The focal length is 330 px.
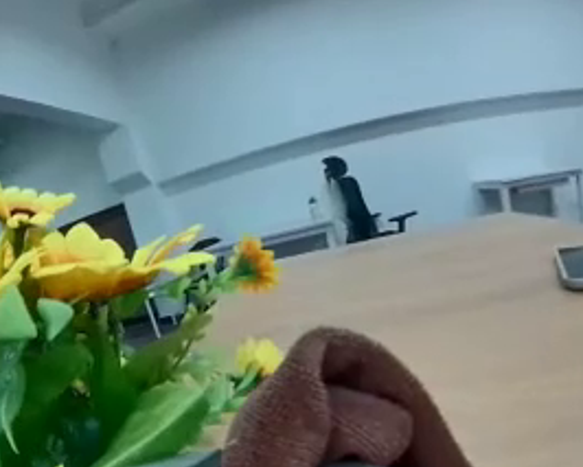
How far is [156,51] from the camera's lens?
3.05 metres

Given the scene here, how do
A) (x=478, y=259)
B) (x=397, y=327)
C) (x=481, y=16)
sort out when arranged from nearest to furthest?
1. (x=397, y=327)
2. (x=478, y=259)
3. (x=481, y=16)

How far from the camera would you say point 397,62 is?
9.360ft

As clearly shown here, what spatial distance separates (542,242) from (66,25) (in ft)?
11.83

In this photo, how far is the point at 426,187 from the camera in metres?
3.06

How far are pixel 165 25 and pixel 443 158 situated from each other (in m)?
2.98

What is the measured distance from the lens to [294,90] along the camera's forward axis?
2990 millimetres

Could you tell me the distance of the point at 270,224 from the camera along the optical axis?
327.5 centimetres

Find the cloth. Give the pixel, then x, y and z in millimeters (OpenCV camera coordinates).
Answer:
[310, 428], at (6, 53, 81)

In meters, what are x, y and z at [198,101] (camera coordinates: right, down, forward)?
(-0.877, -1.295, 3.093)

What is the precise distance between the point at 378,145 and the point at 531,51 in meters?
1.78

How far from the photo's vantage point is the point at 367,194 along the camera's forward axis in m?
3.13

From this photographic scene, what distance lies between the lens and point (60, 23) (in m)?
2.33

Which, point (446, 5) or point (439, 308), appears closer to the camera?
point (439, 308)

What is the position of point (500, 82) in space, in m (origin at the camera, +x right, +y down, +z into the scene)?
(1.923, -1.433, 2.769)

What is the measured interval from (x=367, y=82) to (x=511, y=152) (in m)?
1.50

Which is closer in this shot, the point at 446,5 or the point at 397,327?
the point at 397,327

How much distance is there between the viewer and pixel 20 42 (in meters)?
1.88
